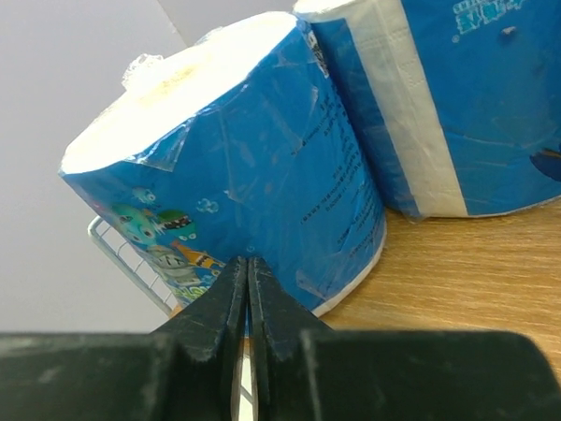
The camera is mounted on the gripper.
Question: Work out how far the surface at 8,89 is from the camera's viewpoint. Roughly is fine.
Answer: ~19 inches

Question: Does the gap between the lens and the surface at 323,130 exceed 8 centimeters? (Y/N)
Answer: Y

